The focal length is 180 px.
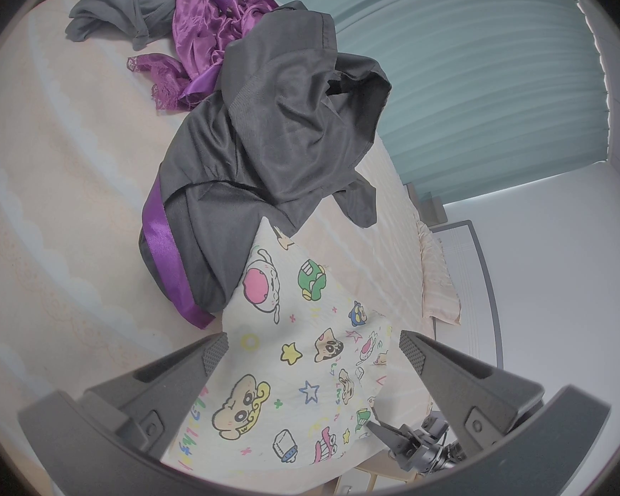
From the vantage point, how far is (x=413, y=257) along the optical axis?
866mm

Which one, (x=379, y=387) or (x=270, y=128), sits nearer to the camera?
(x=270, y=128)

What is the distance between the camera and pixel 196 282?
0.386ft

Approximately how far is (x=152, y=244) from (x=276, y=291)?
0.329 feet

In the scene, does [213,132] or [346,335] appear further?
[346,335]

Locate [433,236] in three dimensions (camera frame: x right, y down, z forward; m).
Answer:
(0.906, -0.080, 1.200)

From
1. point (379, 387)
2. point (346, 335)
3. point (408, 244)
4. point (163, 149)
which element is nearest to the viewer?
point (163, 149)

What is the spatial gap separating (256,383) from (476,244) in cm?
174.0

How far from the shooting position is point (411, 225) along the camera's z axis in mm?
1056

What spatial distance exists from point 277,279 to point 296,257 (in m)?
0.040

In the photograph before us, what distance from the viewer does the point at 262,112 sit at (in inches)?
5.12

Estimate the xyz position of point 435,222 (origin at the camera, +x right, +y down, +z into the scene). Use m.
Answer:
(1.172, -0.238, 1.500)

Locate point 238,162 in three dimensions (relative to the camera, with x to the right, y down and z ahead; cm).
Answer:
(-6.3, -7.5, 14.8)

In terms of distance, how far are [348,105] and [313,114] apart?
0.105 metres

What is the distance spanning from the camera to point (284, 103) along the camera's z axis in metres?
0.137

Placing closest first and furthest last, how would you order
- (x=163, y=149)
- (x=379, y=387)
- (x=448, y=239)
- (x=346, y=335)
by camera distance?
(x=163, y=149) < (x=346, y=335) < (x=379, y=387) < (x=448, y=239)

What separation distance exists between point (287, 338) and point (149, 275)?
0.384 ft

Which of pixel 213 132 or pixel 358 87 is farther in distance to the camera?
pixel 358 87

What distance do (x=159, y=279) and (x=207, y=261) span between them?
0.124 feet

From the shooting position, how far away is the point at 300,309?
17.6cm

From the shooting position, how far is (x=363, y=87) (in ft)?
0.628

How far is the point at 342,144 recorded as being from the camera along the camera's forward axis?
189 mm

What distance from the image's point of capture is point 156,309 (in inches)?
4.09
